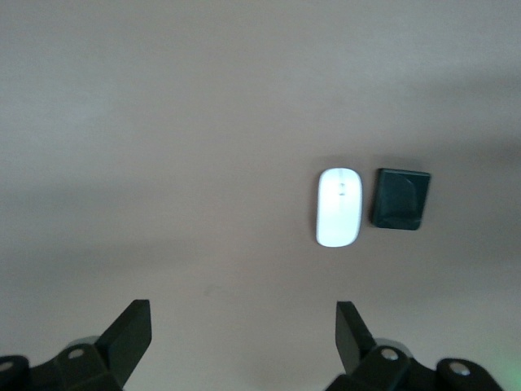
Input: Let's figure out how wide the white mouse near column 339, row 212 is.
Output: 5.9 centimetres
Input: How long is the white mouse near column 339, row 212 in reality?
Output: 10.7 centimetres
